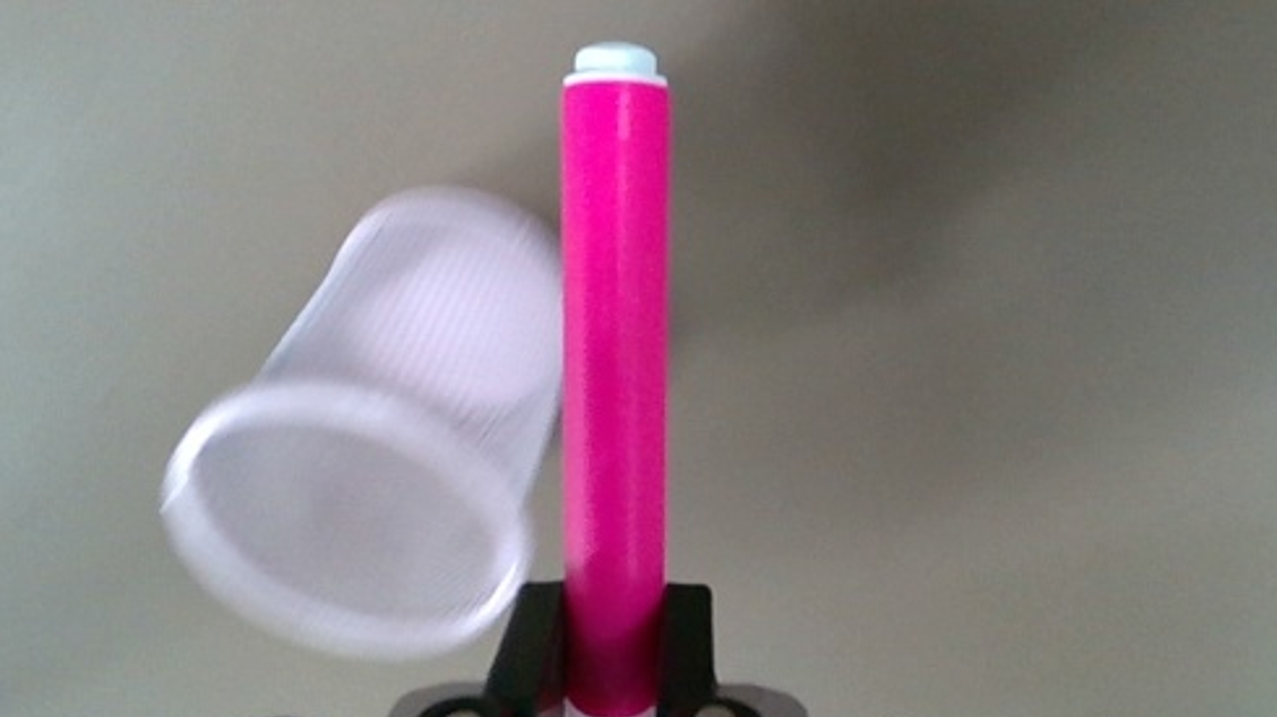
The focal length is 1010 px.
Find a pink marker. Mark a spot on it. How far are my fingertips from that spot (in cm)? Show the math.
Where the fingertips would meet: pixel (611, 643), depth ≈ 16.4 cm
Pink marker: pixel (618, 105), depth ≈ 12.8 cm
Ahead = object depth - fingertip depth = 12.8 - 16.4 = -3.6 cm
Right of the fingertips ≈ 0.3 cm
Down from the fingertips ≈ -8.2 cm
Total distance = √(ahead² + right² + down²) = √((-3.6)² + 0.3² + (-8.2)²) = 9.0 cm
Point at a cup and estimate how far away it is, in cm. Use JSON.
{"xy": [345, 496], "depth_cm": 29.8}
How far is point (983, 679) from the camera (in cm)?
40.1
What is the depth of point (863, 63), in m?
0.26
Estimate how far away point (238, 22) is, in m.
0.27
